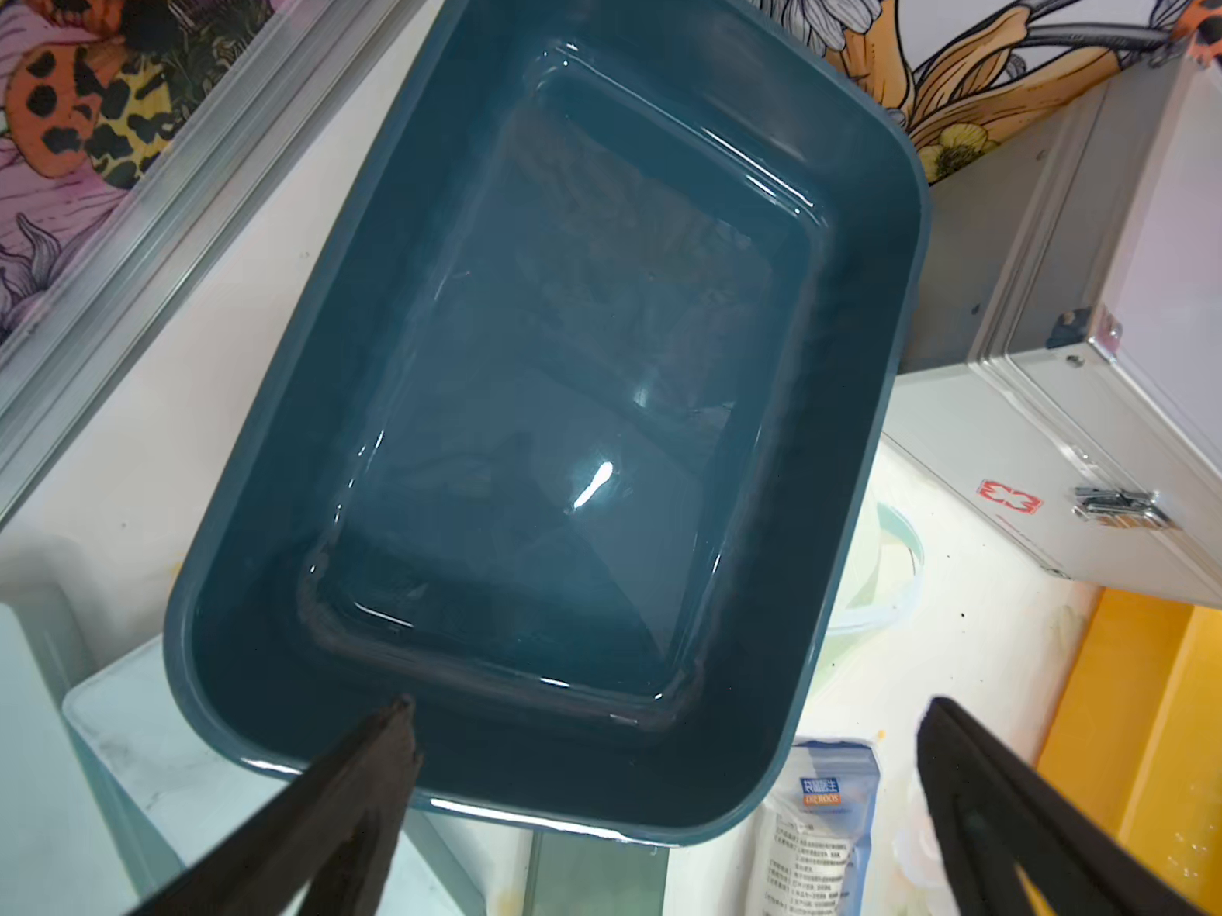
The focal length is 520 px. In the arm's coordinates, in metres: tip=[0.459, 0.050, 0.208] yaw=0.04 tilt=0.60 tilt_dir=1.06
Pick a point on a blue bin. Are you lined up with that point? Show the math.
Blue bin: pixel (531, 516)
Where the gripper would land if lowered straight down: (551, 551)
Error right in the image: about -0.010 m
Error up in the image: about 0.018 m
Image right, in the arm's axes = (cos(yaw), sin(yaw)) = (cos(0.04), sin(0.04)) = (0.999, 0.040)
Image up, in the arm's axes = (-sin(yaw), cos(yaw)) = (-0.040, 0.999)
Move = error right * image right + error up * image up = -0.010 * (0.999, 0.040) + 0.018 * (-0.040, 0.999) = (-0.011, 0.018) m
Goal = tip + move = (0.459, 0.050) + (-0.011, 0.018) = (0.448, 0.068) m
Distance to move = sqrt((-0.011)^2 + 0.018^2) = 0.021 m
Lined up (within 0.02 m)? 0.021 >= 0.02, so no
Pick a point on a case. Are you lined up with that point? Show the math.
Case: pixel (1172, 429)
Where the gripper would land if lowered straight down: (551, 551)
Error right in the image: about 0.230 m
Error up in the image: about 0.056 m
Image right, in the arm's axes = (cos(yaw), sin(yaw)) = (cos(0.04), sin(0.04)) = (0.999, 0.040)
Image up, in the arm's axes = (-sin(yaw), cos(yaw)) = (-0.040, 0.999)
Move = error right * image right + error up * image up = 0.230 * (0.999, 0.040) + 0.056 * (-0.040, 0.999) = (0.228, 0.065) m
Goal = tip + move = (0.459, 0.050) + (0.228, 0.065) = (0.687, 0.115) m
Distance to move = sqrt(0.228^2 + 0.065^2) = 0.237 m
Lined up (within 0.02 m)? 0.237 >= 0.02, so no
